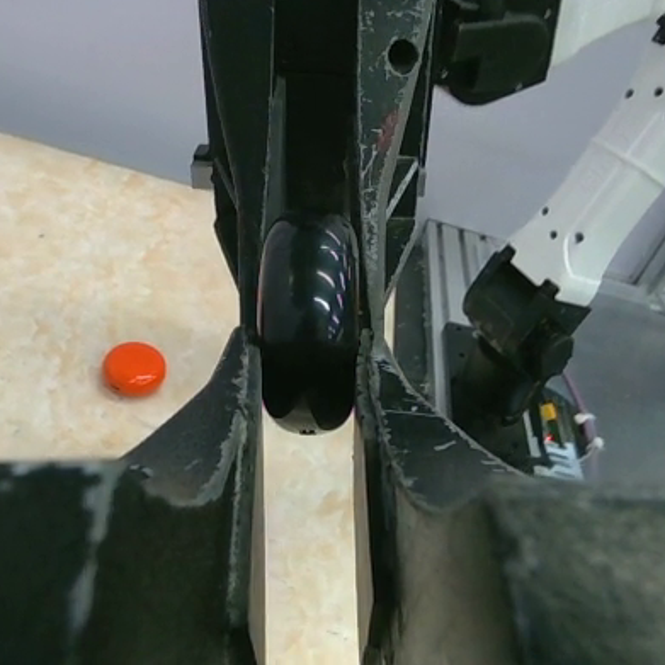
Q1. Confirm or deny: the orange-red puck is wider than 10 cm. (yes/no)
A1. No

Q2. Camera-to-orange-red puck range?
A2. Approx. 51.5 cm

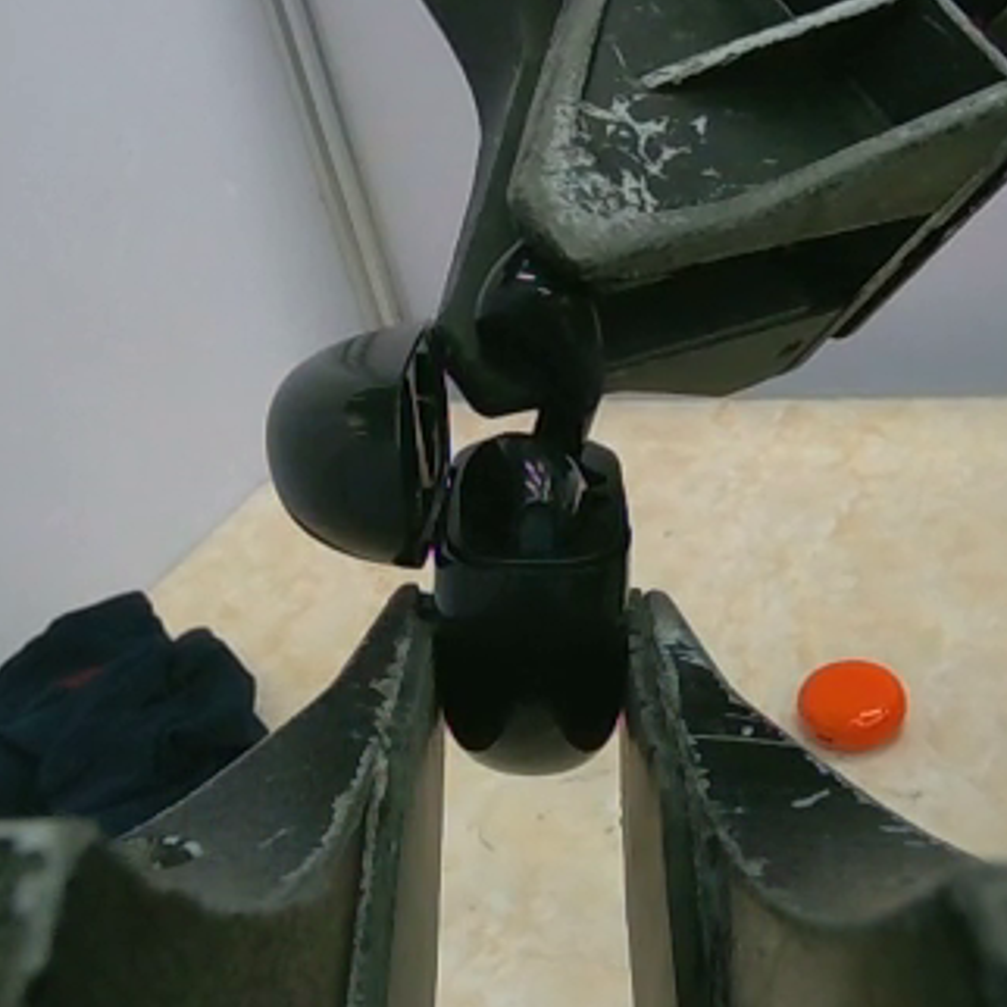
Q3. Camera-to-orange-red puck range?
A3. Approx. 55.6 cm

